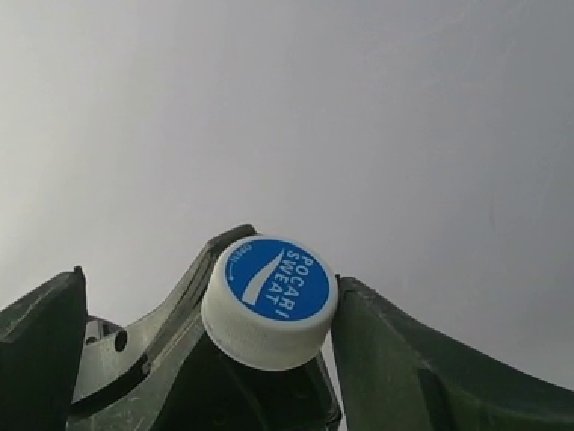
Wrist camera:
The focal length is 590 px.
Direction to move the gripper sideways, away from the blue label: left.
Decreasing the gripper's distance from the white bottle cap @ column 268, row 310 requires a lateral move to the right.
